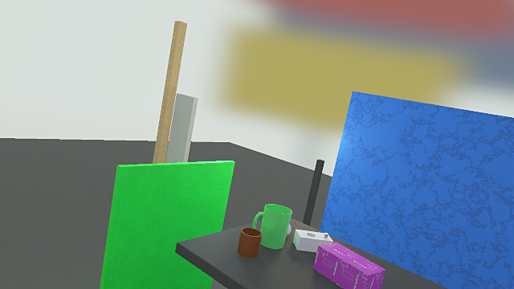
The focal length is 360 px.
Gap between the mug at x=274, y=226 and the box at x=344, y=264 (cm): 11.6
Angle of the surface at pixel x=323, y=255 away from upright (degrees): 0
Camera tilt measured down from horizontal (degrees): 8
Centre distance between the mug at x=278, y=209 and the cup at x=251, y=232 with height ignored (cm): 11.6
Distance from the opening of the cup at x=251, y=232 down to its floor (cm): 5.6
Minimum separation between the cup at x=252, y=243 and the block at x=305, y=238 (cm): 13.7
